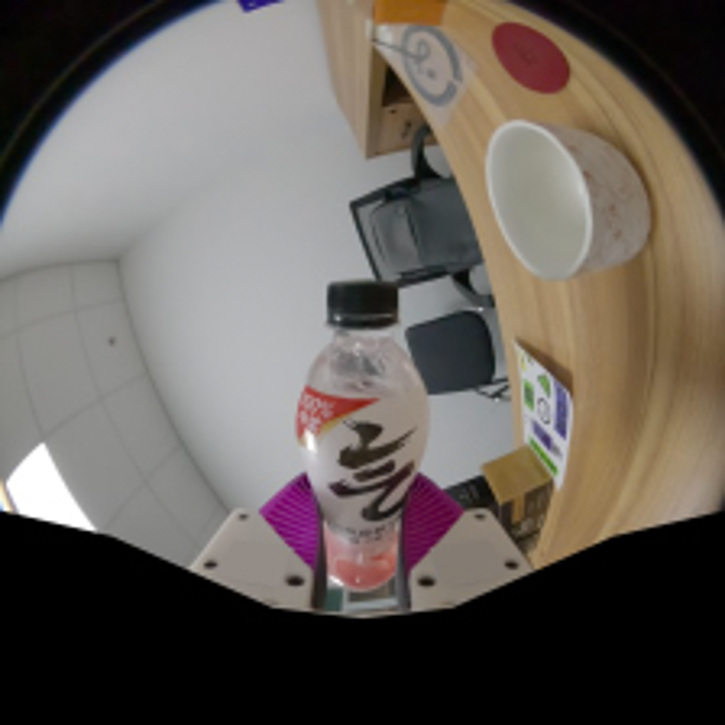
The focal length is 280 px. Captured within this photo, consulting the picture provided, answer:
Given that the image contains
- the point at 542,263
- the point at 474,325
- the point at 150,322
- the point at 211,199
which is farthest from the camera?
the point at 150,322

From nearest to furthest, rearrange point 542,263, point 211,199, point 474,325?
point 542,263 < point 474,325 < point 211,199

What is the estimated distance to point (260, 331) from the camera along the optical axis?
1.546m

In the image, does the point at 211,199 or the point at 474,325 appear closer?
the point at 474,325

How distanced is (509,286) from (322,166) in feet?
4.600

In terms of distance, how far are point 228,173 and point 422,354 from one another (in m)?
1.542

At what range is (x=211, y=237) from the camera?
138.5cm

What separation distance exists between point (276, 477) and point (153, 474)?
2.988 feet

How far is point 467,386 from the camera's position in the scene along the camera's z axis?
1.299m

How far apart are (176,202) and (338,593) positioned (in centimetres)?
334.4

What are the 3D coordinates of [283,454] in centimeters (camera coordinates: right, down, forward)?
(-53.7, 62.7, 178.4)

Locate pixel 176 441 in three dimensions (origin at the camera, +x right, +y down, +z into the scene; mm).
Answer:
(-1393, 599, 1711)

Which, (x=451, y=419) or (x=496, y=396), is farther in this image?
(x=451, y=419)

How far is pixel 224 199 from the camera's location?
4.317ft

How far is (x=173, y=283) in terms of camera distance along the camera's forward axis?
4.802 feet

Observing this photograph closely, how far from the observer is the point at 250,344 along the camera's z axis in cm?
156.9

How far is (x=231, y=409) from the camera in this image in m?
1.695

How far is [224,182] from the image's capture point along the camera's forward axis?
1.283m

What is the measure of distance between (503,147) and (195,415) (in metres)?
2.105

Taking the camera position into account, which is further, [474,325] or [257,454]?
[257,454]

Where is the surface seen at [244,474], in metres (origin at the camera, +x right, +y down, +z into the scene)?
(-0.878, 0.834, 1.849)

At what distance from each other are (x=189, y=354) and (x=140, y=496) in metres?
1.016

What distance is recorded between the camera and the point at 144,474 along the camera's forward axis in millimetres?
1271
